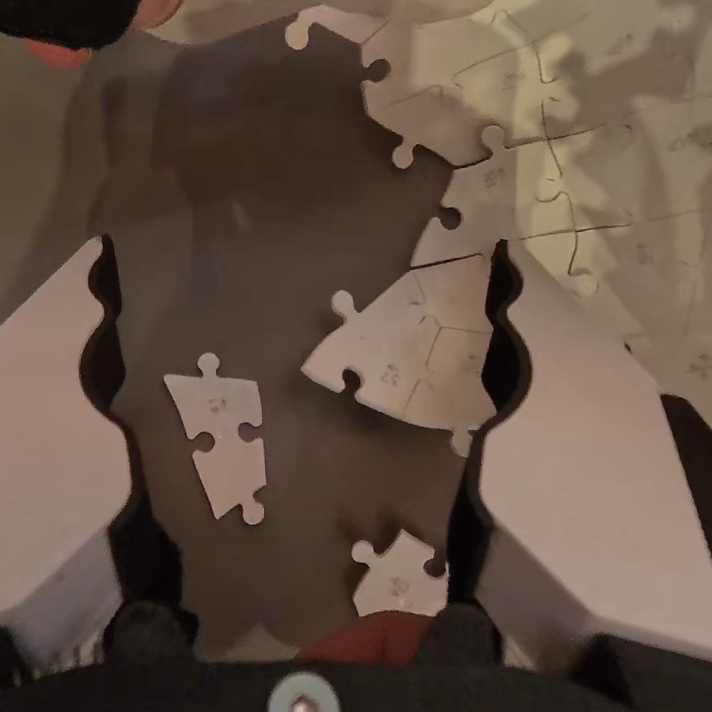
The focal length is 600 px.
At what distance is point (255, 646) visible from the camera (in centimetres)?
17.0

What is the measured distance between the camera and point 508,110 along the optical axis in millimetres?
144

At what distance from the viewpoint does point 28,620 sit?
6.1cm

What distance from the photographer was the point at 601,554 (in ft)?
0.236

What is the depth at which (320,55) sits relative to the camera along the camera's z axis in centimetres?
15.4

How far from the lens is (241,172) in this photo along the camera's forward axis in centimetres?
15.9

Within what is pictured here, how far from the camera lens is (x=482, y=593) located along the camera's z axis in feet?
0.256

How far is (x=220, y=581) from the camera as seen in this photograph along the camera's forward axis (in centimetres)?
16.9

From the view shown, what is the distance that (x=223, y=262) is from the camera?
6.37 inches
